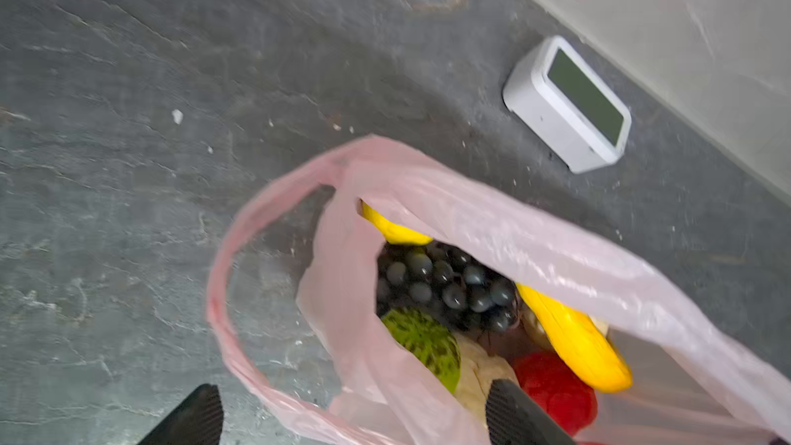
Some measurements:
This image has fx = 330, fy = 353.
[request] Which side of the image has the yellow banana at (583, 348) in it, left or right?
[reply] right
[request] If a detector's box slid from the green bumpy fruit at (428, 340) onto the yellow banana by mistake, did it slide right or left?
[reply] right
